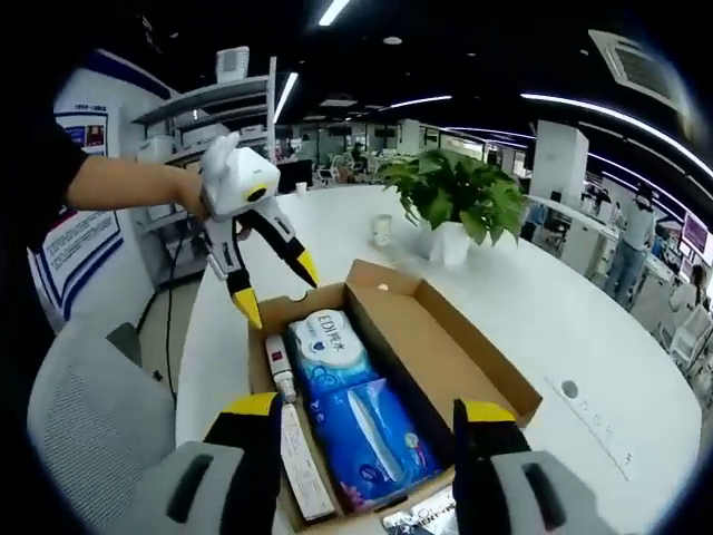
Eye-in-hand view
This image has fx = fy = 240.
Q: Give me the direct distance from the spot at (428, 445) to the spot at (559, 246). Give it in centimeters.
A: 413.5 cm
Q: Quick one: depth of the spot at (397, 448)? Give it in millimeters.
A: 183 mm
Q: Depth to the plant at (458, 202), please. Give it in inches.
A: 18.7 in
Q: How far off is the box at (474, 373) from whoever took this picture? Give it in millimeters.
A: 288 mm
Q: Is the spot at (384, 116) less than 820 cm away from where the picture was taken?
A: yes
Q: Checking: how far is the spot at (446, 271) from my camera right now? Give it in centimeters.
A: 57.9 cm
